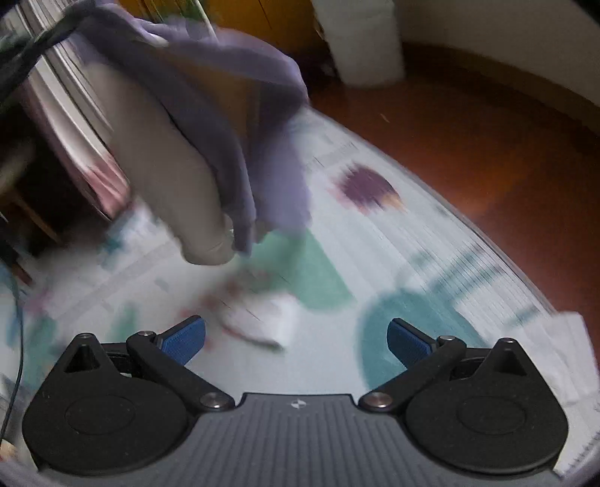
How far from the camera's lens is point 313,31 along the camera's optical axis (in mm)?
1147

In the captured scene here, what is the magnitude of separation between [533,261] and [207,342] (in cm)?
50.3

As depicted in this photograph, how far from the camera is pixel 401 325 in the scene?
0.392ft

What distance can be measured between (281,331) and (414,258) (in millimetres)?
212

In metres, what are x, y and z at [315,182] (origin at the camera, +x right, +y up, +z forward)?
(0.036, 0.145, 0.550)

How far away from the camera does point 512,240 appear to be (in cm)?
32.6

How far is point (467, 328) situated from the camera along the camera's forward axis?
0.285m

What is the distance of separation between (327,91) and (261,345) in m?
0.920

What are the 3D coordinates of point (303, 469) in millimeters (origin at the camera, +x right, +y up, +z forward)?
(1, -37, 37)

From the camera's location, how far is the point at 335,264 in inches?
16.19

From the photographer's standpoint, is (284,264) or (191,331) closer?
(191,331)

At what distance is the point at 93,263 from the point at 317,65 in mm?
1187

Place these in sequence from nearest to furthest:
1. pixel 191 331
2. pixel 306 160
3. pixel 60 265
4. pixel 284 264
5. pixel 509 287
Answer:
pixel 191 331
pixel 509 287
pixel 284 264
pixel 306 160
pixel 60 265

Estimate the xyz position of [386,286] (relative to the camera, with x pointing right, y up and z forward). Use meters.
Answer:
(0.120, -0.042, 0.361)

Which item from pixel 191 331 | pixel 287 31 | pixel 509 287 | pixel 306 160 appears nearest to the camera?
pixel 191 331

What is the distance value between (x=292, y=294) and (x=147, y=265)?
14.92 inches

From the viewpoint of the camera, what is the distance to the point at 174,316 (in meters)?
0.451

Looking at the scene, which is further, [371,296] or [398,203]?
[398,203]

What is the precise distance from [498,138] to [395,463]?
68.7 cm

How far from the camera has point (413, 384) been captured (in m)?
0.062

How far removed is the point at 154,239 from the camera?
2.076 feet

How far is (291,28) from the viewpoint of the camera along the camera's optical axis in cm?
111.0

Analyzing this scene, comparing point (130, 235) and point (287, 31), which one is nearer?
point (130, 235)
